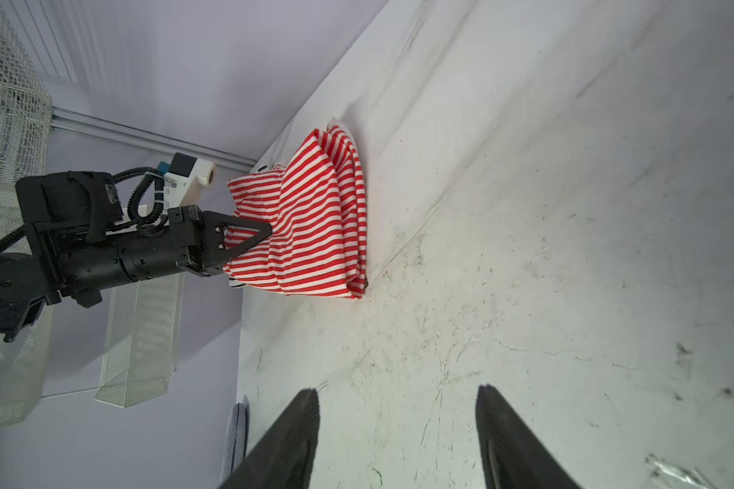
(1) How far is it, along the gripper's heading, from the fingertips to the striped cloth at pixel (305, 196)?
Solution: 0.267 meters
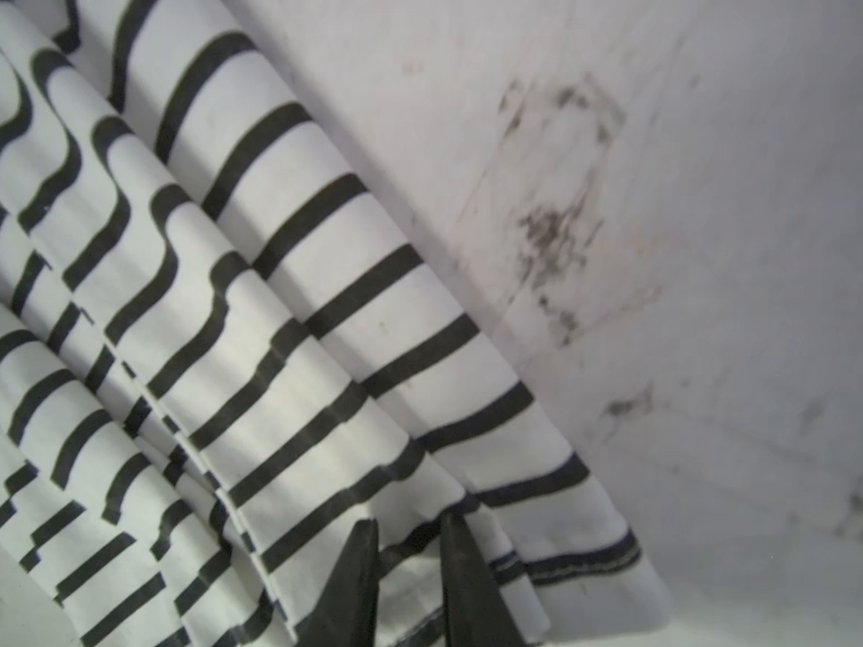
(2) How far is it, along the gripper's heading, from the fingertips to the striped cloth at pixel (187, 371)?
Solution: 0.022 meters
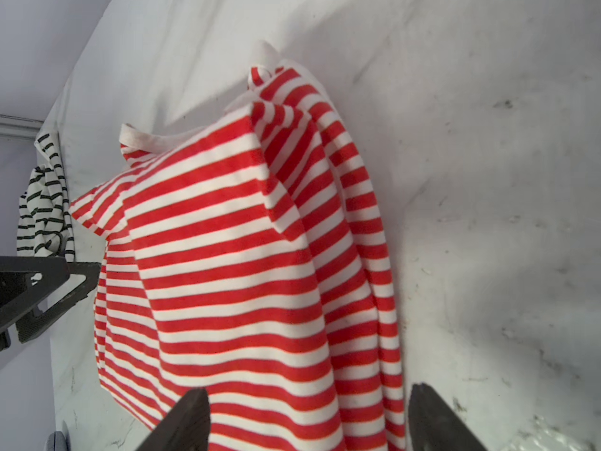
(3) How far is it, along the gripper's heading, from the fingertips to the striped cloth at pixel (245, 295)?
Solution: 0.037 meters
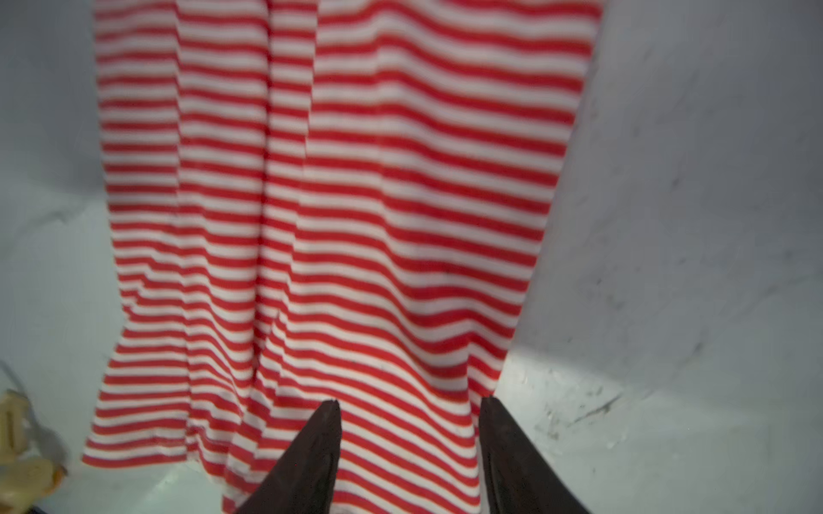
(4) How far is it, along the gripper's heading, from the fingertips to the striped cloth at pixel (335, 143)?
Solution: 0.054 meters
